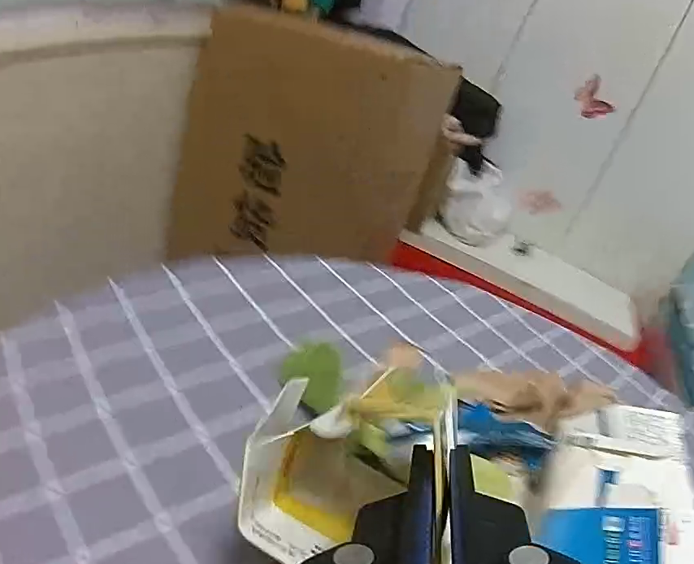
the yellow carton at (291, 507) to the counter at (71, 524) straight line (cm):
9.1
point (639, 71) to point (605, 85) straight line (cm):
11.2
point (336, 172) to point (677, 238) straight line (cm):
104.7
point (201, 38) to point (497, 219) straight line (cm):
87.4
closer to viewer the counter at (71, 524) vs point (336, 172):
counter at (71, 524)
